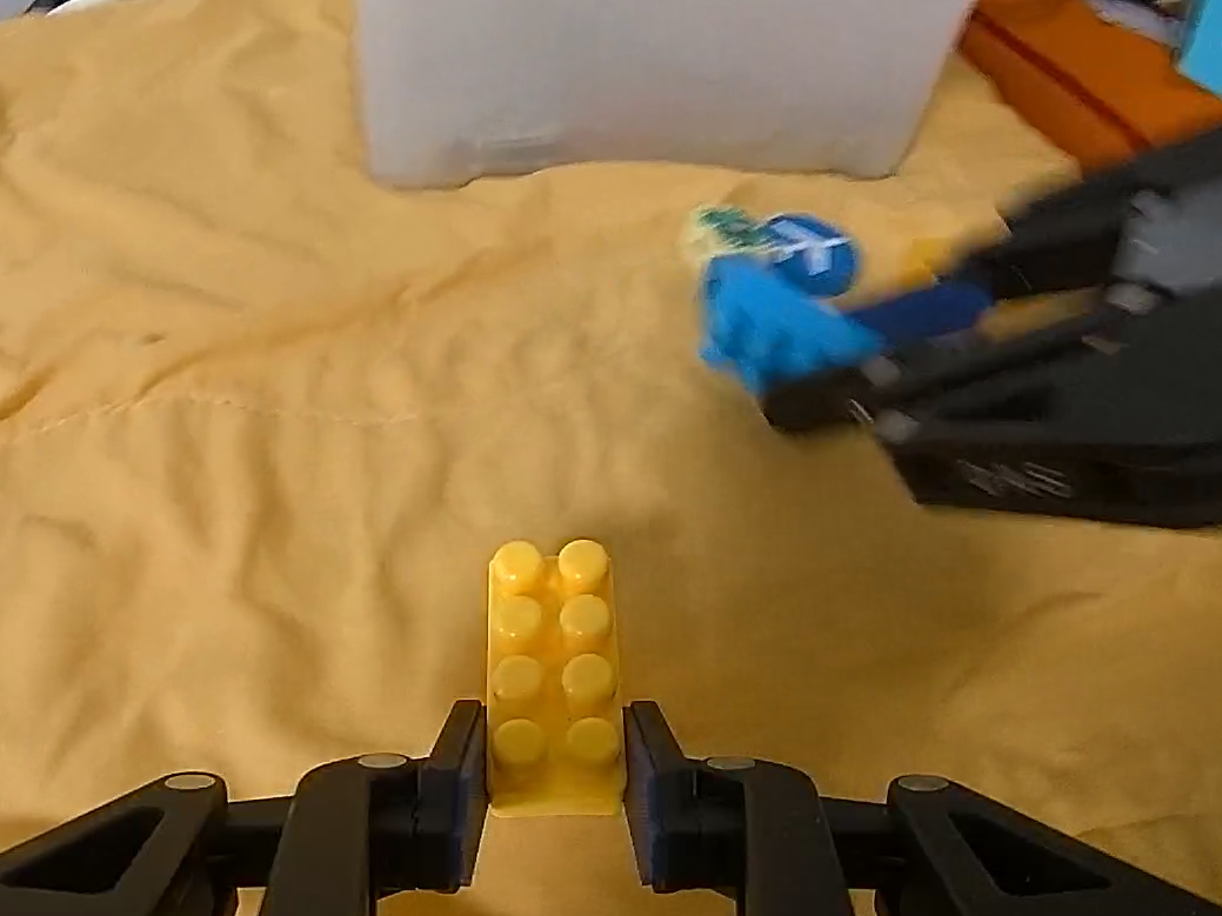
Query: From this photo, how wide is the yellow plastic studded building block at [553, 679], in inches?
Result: I'd say 0.9 inches.
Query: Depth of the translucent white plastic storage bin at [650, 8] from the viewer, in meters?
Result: It's roughly 0.262 meters from the lens.
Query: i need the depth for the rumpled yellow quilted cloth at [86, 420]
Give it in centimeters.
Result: The camera is 21.8 centimeters from the rumpled yellow quilted cloth at [86, 420].
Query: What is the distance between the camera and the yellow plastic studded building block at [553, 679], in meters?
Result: Its depth is about 0.147 meters.
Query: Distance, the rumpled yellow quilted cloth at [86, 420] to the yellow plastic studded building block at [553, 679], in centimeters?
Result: It comes to 15.7 centimeters.
